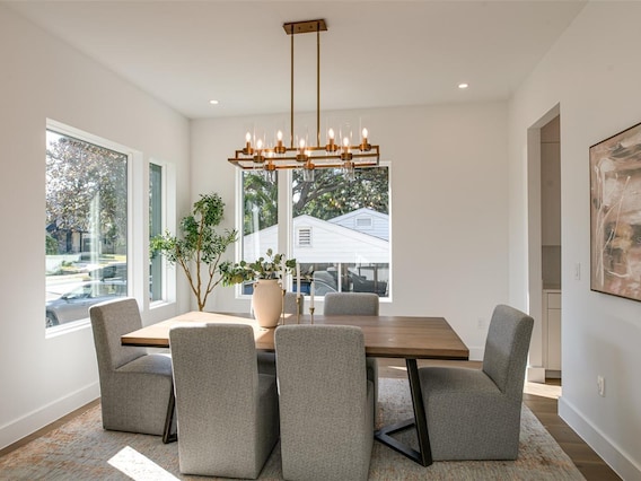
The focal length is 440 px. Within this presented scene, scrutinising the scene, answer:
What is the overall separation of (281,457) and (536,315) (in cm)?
277

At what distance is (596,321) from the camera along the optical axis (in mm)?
2728

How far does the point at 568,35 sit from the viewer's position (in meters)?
3.15

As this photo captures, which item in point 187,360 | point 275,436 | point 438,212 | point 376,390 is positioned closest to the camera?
point 187,360

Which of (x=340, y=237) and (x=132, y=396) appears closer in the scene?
(x=132, y=396)

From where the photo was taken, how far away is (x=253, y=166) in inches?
123

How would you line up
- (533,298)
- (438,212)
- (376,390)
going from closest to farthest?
(376,390)
(533,298)
(438,212)

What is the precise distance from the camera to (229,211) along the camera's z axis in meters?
5.36

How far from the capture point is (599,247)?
2.62 meters

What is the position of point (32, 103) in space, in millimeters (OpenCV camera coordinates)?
(-1986, -944, 3041)

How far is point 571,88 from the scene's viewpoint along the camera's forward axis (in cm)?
312

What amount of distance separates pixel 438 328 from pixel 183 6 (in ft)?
8.60

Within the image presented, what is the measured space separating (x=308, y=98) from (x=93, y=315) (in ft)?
9.95

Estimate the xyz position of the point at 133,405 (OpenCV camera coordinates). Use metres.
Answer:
(-1.23, 1.09, 2.91)

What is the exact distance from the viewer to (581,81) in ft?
9.68

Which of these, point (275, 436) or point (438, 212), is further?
point (438, 212)

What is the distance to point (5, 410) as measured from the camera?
280 centimetres

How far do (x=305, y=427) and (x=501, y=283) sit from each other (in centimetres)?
330

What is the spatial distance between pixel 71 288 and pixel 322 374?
2.51 meters

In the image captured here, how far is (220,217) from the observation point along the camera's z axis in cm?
512

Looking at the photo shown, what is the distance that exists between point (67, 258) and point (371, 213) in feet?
10.2

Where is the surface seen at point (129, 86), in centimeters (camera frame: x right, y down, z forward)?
(-179, -144, 415)
